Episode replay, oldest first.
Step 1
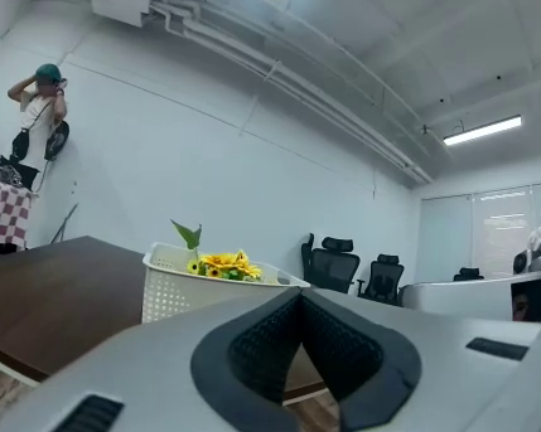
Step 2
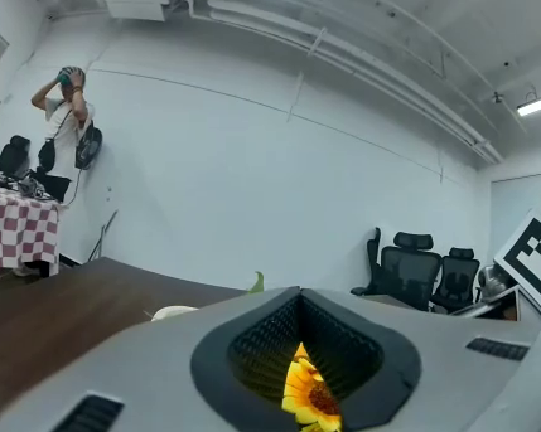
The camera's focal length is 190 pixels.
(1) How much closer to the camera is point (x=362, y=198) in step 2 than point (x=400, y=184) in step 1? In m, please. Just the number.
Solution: 1.39
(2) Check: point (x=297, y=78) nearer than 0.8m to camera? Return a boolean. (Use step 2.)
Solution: false
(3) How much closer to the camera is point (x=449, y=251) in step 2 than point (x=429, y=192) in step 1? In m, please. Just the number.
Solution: 1.10
